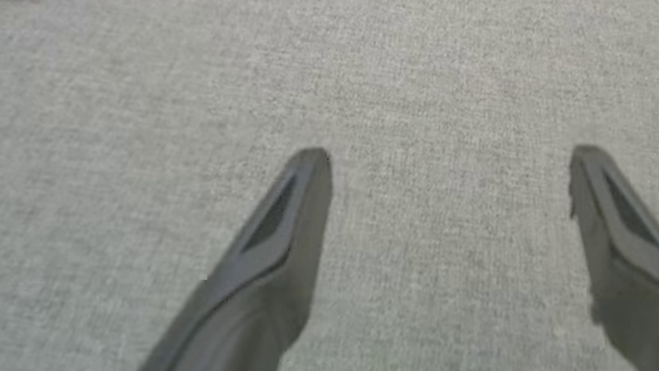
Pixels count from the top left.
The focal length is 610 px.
In this picture, how far from the camera is point (134, 44)? Measure in millimeters. Leave out the unit.
Answer:
208
In this picture, how far from the camera is point (298, 365)? Measure in millimeters. Leave out the unit.
Answer:
145
In this picture, how far from the camera is point (195, 30)? Measure in millimeters. Leave out the unit.
Answer:
213
In this picture, how far from the camera is point (297, 229)? Measure in millimeters. Leave out the unit.
Answer:
90
In this picture, how far from the camera is point (59, 80)? Measure in millimeters. Leave out the unit.
Answer:
197
In this picture, how far from the camera is point (386, 134)? Measure in millimeters. Leave out the unit.
Answer:
184
